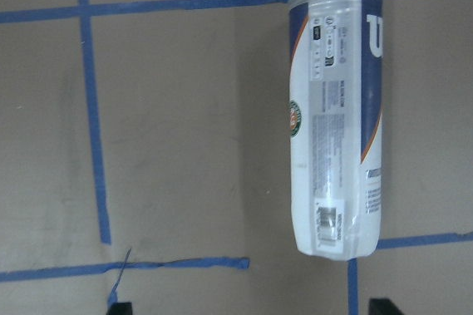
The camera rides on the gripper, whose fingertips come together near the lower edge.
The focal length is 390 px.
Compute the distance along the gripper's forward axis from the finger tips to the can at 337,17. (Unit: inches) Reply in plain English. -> Projected onto the approach axis, the distance from the fingertips to the can at 337,17 comes to 5.7 inches.
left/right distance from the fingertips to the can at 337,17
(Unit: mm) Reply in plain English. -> To be in line with the can at 337,17, the fingertips should slide 74 millimeters right.
